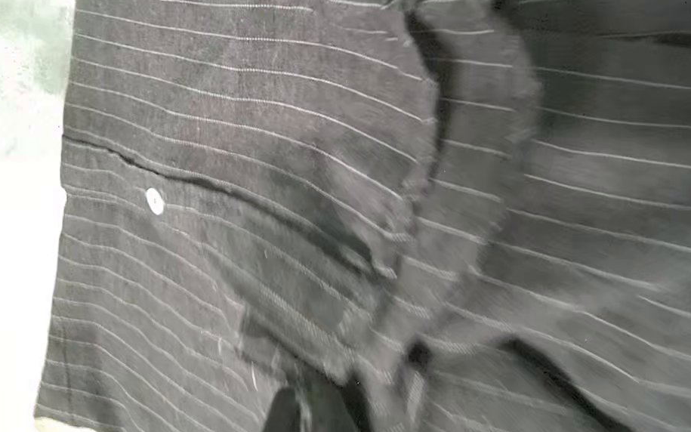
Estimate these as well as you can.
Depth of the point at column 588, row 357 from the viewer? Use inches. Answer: approx. 7 in
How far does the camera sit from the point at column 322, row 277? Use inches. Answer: approx. 8 in
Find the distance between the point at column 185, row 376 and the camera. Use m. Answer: approx. 0.26 m
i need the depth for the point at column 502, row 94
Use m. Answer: approx. 0.15 m
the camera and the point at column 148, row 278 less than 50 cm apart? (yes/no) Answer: yes
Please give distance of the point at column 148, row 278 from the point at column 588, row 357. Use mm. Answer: approx. 193 mm
